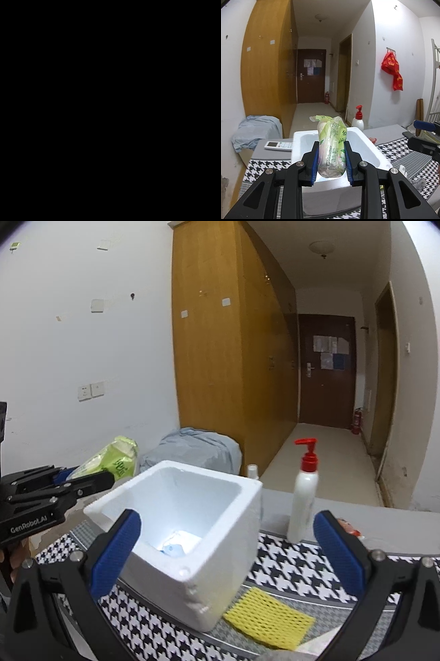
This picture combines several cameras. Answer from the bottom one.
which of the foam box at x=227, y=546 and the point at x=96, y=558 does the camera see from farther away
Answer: The foam box at x=227, y=546, I'd say.
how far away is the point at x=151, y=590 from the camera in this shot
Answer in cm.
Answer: About 18.5 cm.
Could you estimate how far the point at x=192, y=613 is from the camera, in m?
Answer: Looks like 0.158 m.
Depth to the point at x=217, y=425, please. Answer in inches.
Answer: Roughly 60.8 in.
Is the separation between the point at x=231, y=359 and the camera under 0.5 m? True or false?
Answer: false
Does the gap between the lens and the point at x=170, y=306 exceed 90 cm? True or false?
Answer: true
